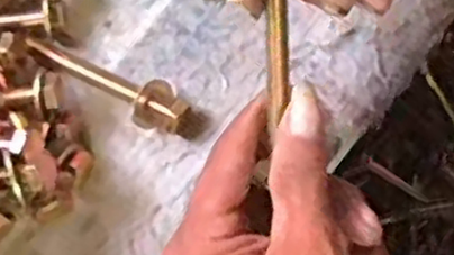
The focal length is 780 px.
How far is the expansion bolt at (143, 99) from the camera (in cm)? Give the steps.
Endpoints: (43, 61), (202, 116)
True span ≈ 8.1 cm
Span in pixels = sqrt((202 - 43)^2 + (116 - 61)^2) = 168 px
Depth = focal length * true span / span in pixels = 780 * 8.1 / 168 = 37.6 cm
